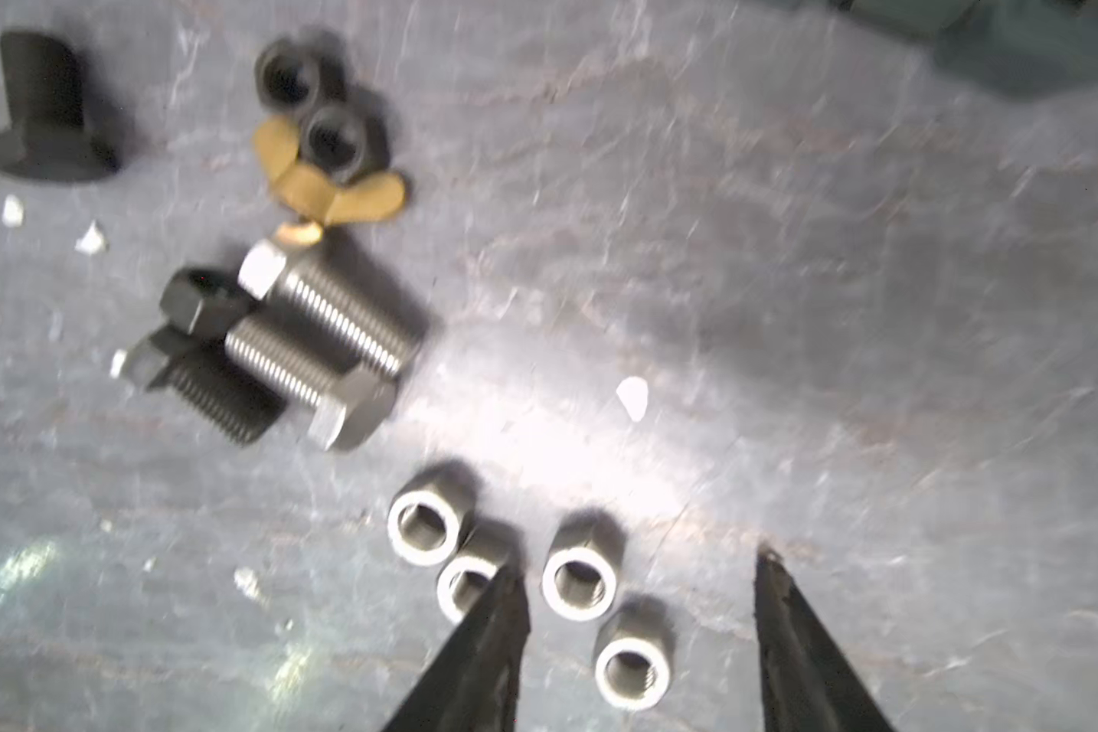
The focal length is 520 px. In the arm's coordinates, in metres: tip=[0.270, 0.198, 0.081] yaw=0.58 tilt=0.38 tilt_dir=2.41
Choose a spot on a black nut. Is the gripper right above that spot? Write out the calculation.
Black nut: at (205, 304)
Going straight down, the gripper lands at: (663, 449)
Offset right in the image: about -0.139 m
Offset up in the image: about 0.045 m
Image right, in the arm's axes = (cos(yaw), sin(yaw)) = (cos(0.58), sin(0.58)) = (0.836, 0.548)
Image up, in the arm's axes = (-sin(yaw), cos(yaw)) = (-0.548, 0.836)
Move = offset right * image right + offset up * image up = -0.139 * (0.836, 0.548) + 0.045 * (-0.548, 0.836) = (-0.141, -0.039) m
New position = tip + move = (0.270, 0.198) + (-0.141, -0.039) = (0.129, 0.159) m
Length of the move = sqrt((-0.141)^2 + (-0.039)^2) = 0.146 m
Lined up (within 0.02 m)? 0.146 >= 0.02, so no
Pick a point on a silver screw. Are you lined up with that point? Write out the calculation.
Silver screw: at (353, 397)
Going straight down, the gripper lands at: (663, 449)
Offset right in the image: about -0.094 m
Offset up in the image: about 0.019 m
Image right, in the arm's axes = (cos(yaw), sin(yaw)) = (cos(0.58), sin(0.58)) = (0.836, 0.548)
Image up, in the arm's axes = (-sin(yaw), cos(yaw)) = (-0.548, 0.836)
Move = offset right * image right + offset up * image up = -0.094 * (0.836, 0.548) + 0.019 * (-0.548, 0.836) = (-0.089, -0.036) m
New position = tip + move = (0.270, 0.198) + (-0.089, -0.036) = (0.181, 0.162) m
Length of the move = sqrt((-0.089)^2 + (-0.036)^2) = 0.096 m
Lined up (within 0.02 m)? 0.096 >= 0.02, so no
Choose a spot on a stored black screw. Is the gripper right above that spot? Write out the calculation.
Stored black screw: at (47, 148)
Going straight down, the gripper lands at: (663, 449)
Offset right in the image: about -0.184 m
Offset up in the image: about 0.087 m
Image right, in the arm's axes = (cos(yaw), sin(yaw)) = (cos(0.58), sin(0.58)) = (0.836, 0.548)
Image up, in the arm's axes = (-sin(yaw), cos(yaw)) = (-0.548, 0.836)
Move = offset right * image right + offset up * image up = -0.184 * (0.836, 0.548) + 0.087 * (-0.548, 0.836) = (-0.201, -0.028) m
New position = tip + move = (0.270, 0.198) + (-0.201, -0.028) = (0.069, 0.170) m
Length of the move = sqrt((-0.201)^2 + (-0.028)^2) = 0.203 m
Lined up (within 0.02 m)? 0.203 >= 0.02, so no
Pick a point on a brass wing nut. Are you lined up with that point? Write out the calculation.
Brass wing nut: at (368, 201)
Going straight down, the gripper lands at: (663, 449)
Offset right in the image: about -0.092 m
Offset up in the image: about 0.075 m
Image right, in the arm's axes = (cos(yaw), sin(yaw)) = (cos(0.58), sin(0.58)) = (0.836, 0.548)
Image up, in the arm's axes = (-sin(yaw), cos(yaw)) = (-0.548, 0.836)
Move = offset right * image right + offset up * image up = -0.092 * (0.836, 0.548) + 0.075 * (-0.548, 0.836) = (-0.118, 0.012) m
New position = tip + move = (0.270, 0.198) + (-0.118, 0.012) = (0.152, 0.210) m
Length of the move = sqrt((-0.118)^2 + 0.012^2) = 0.119 m
Lined up (within 0.02 m)? 0.119 >= 0.02, so no
